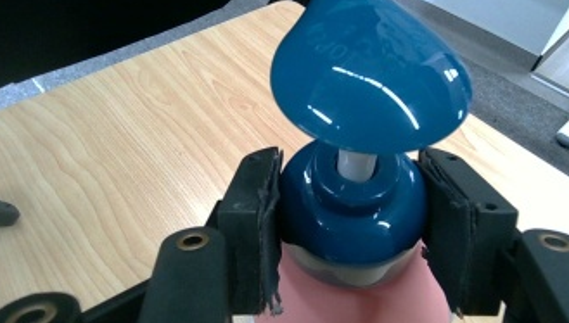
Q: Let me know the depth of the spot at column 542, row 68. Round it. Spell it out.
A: One hundred forty-five centimetres.
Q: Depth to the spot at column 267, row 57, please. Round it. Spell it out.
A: Fifty centimetres.
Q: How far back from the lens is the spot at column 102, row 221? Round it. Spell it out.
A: Thirty-five centimetres.
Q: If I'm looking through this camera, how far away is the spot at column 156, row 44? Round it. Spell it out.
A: One hundred fifty-nine centimetres.
